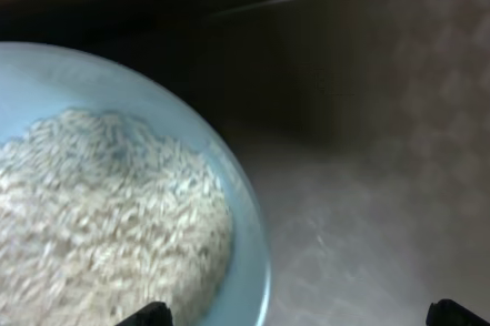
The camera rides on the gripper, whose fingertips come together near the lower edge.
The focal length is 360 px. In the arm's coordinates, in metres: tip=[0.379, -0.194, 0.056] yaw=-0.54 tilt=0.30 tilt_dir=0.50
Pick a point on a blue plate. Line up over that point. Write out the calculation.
Blue plate: pixel (10, 82)
Where the gripper would land: (274, 245)
Offset right in the picture ≈ -0.074 m
Offset up in the picture ≈ 0.062 m
Picture right, in the arm's axes = (cos(yaw), sin(yaw)) = (cos(-0.54), sin(-0.54)) = (0.858, -0.514)
Picture up, in the arm's axes = (-sin(yaw), cos(yaw)) = (0.514, 0.858)
Move = offset right * picture right + offset up * picture up = -0.074 * (0.858, -0.514) + 0.062 * (0.514, 0.858) = (-0.032, 0.091) m
New position = tip + move = (0.379, -0.194) + (-0.032, 0.091) = (0.347, -0.103) m
Length of the move = sqrt((-0.032)^2 + 0.091^2) = 0.096 m
Lined up already (within 0.02 m)? 0.096 >= 0.02, so no
